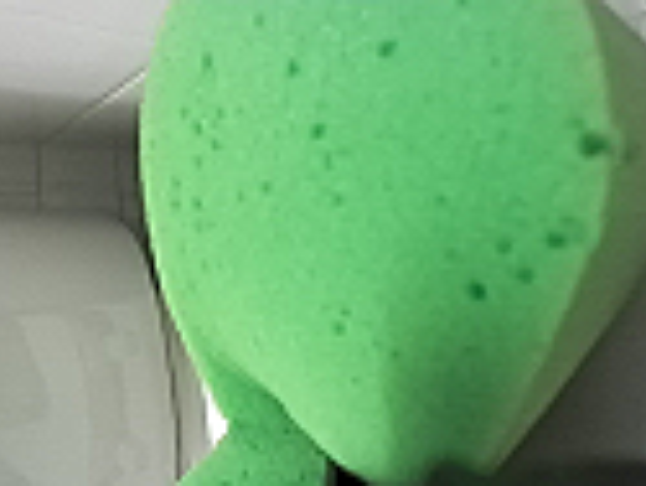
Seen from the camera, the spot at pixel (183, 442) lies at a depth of 37.3 centimetres.
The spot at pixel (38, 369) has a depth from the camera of 31.9 centimetres.
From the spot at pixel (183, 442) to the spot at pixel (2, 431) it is 13.3 centimetres.
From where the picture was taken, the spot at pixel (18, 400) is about 30.9 centimetres away.
